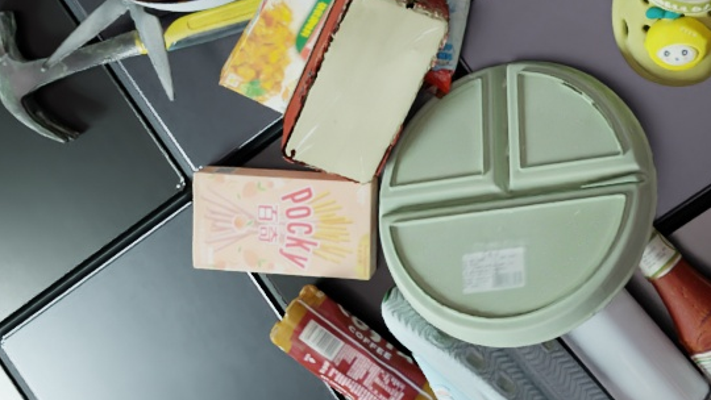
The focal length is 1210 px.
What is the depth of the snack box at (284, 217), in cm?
102.5
